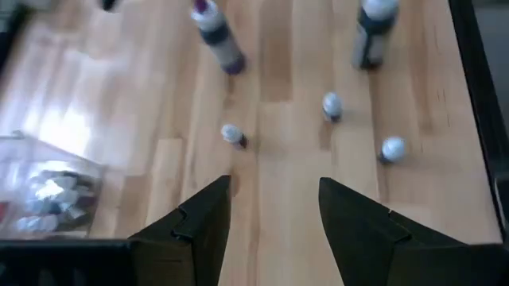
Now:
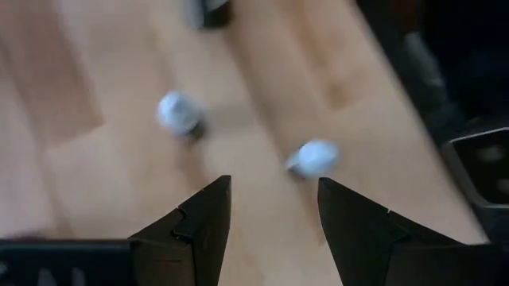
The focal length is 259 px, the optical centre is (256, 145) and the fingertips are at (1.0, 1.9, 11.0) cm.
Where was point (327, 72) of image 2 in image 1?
[427, 114]
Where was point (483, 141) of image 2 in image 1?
out of view
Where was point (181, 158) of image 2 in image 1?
[322, 130]
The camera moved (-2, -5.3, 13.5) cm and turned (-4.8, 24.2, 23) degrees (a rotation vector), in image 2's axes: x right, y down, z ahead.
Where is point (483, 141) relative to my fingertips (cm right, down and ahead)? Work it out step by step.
Same point in image 1: out of view, so can't triangulate
Estimated depth ≈ 13.3 cm
Right of the camera ≈ 11.9 cm
Down from the camera ≈ -0.2 cm
From the fingertips = (right, down, depth) - fingertips = (11.9, -0.2, 13.3) - (1.0, 1.9, 11.0) = (10.9, -2.1, 2.3) cm
Would the fingertips close on that exact spot? no
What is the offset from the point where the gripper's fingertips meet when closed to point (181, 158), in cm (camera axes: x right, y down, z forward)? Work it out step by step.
Same point in image 1: (322, 130)
Lens distortion: small
With the camera's turn undone = (322, 130) rotated by (4.8, -24.2, -23) degrees = (198, 106)
Shift in y = 106 - 158 = -52 px
Pixels from centre = 106 - 145 = -39 px
Depth = (focal length × move down - pixels from centre × move ahead) / shift = (259 × (-5.3) - (-39) × 13.5) / (-52) = (-1372.7 - (-526.5)) / (-52) = -846.2 / (-52) = 16.3 cm
Right of the camera = (x - centre x) × depth / focal length = (181 - 256) × 16.3 / 259 = -4.7 cm
Down from the camera = (y - centre y) × depth / focal length = (158 - 145) × 16.3 / 259 = 0.8 cm
From the fingertips = (right, down, depth) - fingertips = (-4.7, 0.8, 16.3) - (1.0, 1.9, 11.0) = (-5.7, -1.1, 5.3) cm
Would the fingertips close on that exact spot? no
